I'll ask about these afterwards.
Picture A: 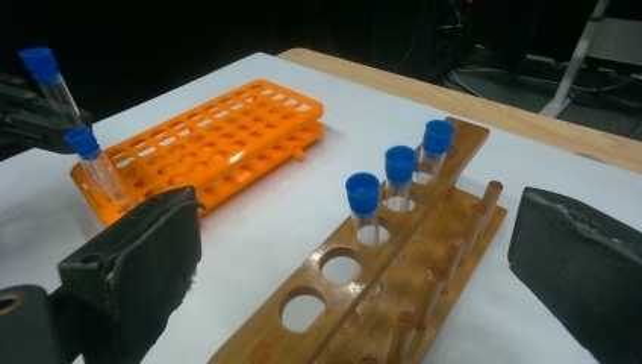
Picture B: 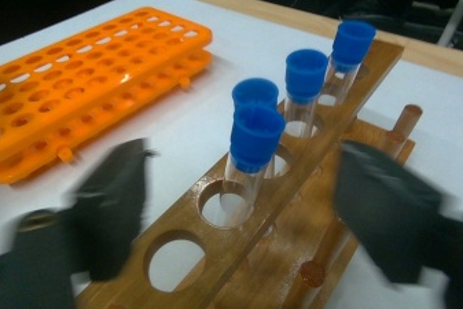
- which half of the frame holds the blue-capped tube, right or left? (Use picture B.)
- Right.
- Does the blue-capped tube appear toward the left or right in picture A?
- Left.
